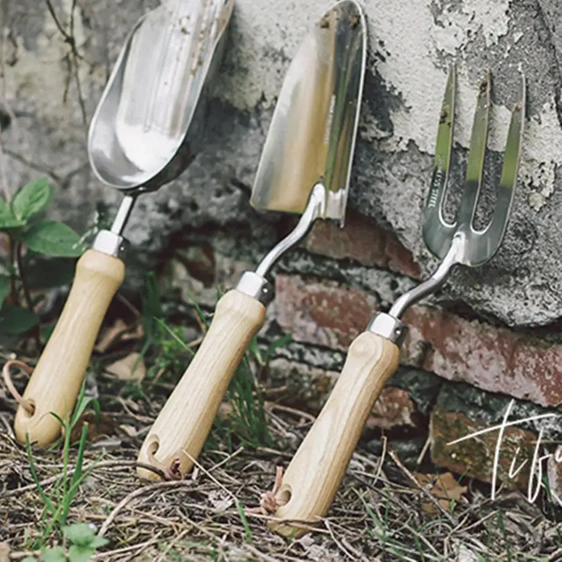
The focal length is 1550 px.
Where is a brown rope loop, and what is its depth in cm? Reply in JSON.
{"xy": [11, 386], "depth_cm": 92.3}
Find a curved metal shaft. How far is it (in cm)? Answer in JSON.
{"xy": [298, 231], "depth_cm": 94.3}
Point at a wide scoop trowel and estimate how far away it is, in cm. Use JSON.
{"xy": [285, 189], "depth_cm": 97.0}
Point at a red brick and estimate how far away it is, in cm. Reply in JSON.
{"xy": [363, 245], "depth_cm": 99.5}
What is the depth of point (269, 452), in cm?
94.8
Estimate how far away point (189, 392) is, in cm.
88.9
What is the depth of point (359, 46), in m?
0.939
